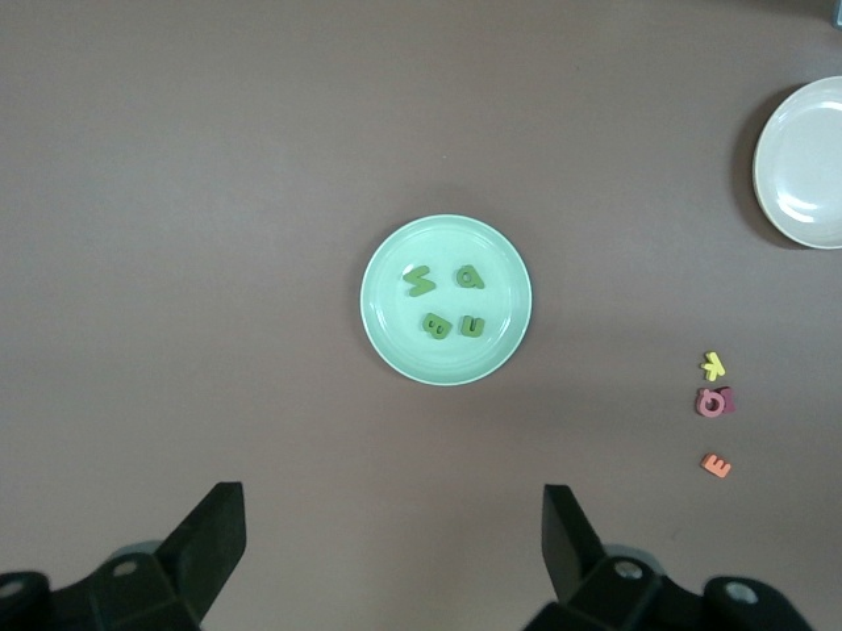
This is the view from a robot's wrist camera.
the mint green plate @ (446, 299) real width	199 millimetres.
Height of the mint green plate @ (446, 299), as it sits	21 millimetres.
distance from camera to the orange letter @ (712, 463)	654 millimetres.
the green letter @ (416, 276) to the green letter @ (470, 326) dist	88 millimetres.
